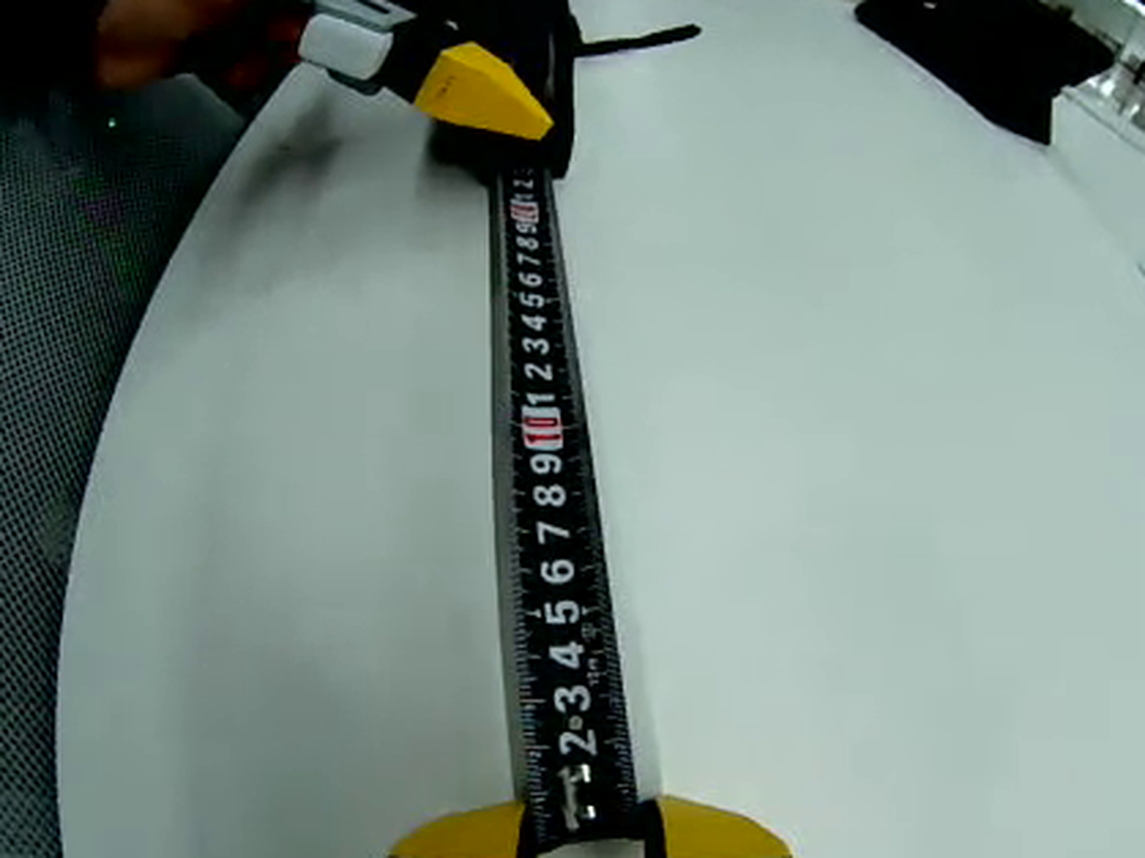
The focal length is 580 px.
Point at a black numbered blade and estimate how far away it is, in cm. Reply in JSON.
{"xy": [580, 793], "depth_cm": 10.5}
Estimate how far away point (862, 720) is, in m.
0.132
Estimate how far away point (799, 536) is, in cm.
15.0
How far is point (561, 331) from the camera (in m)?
0.156
